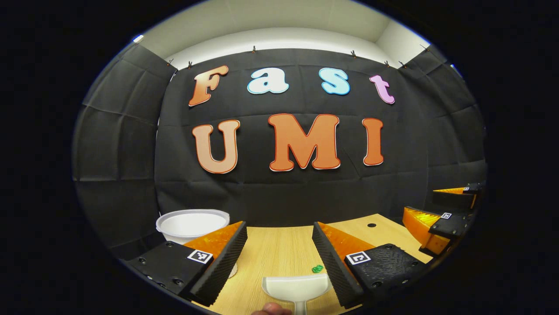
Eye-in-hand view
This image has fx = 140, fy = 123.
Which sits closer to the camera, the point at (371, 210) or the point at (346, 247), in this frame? The point at (346, 247)
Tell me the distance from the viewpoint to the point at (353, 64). 63.7 cm
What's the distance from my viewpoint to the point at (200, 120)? 64.0 cm
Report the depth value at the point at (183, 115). 64.1 cm
